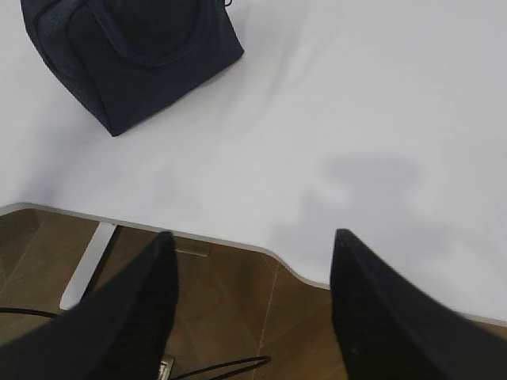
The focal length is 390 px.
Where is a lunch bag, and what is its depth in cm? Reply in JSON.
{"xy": [131, 56], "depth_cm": 44.2}
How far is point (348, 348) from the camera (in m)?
0.105
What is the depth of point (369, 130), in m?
0.493
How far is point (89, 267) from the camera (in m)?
1.231
